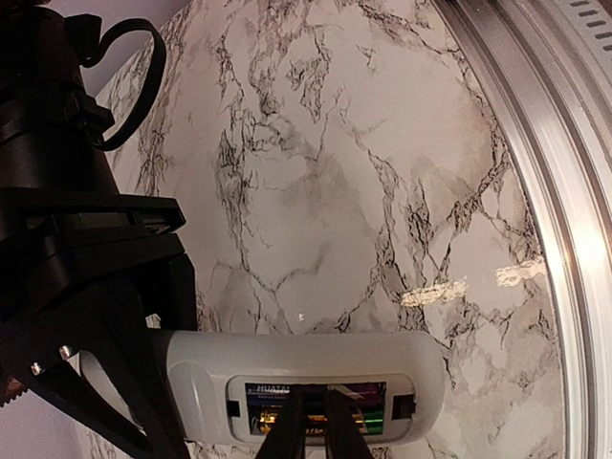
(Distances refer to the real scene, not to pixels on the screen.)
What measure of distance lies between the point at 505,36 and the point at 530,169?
0.329 feet

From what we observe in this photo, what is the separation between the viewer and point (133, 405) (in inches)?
3.15

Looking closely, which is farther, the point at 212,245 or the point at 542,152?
the point at 212,245

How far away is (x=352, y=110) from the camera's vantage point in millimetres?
219

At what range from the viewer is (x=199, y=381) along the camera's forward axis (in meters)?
0.09

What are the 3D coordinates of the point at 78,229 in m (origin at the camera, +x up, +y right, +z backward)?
(0.002, -0.062, -0.071)

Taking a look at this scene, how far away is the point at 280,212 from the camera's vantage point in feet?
0.78

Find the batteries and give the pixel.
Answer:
(354,394)

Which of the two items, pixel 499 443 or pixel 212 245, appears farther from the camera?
pixel 212 245

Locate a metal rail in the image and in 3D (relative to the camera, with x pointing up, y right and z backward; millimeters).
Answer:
(535, 143), at (55, 133, -154)

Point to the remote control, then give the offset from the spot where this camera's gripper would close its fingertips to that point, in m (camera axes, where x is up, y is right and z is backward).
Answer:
[316, 359], offset (0.015, 0.000, -0.001)

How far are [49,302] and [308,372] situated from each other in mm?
77

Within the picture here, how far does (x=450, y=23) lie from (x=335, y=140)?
12.8 centimetres

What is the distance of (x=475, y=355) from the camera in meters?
0.16

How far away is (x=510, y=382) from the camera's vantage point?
0.14 meters

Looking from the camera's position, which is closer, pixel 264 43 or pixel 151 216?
pixel 151 216

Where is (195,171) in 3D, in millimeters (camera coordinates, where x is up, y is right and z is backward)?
(63, -113, -296)

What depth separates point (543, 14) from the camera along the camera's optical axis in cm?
15.1

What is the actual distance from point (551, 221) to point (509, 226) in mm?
26

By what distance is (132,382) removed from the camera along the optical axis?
0.08 m
